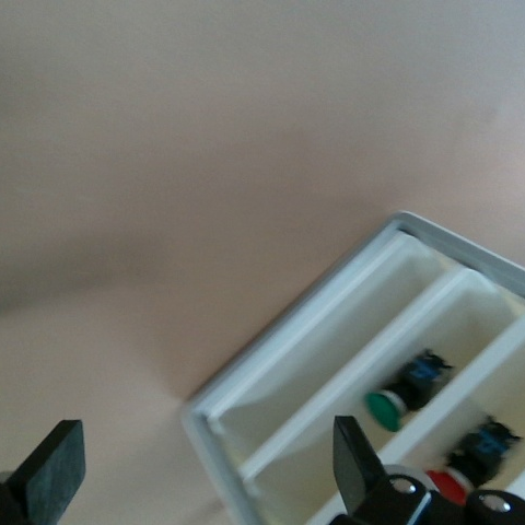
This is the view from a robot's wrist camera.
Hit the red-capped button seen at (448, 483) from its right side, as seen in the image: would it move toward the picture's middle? yes
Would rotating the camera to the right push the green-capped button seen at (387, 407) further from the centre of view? no
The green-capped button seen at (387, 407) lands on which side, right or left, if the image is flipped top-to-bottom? right
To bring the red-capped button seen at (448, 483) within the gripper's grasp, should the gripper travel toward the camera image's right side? yes
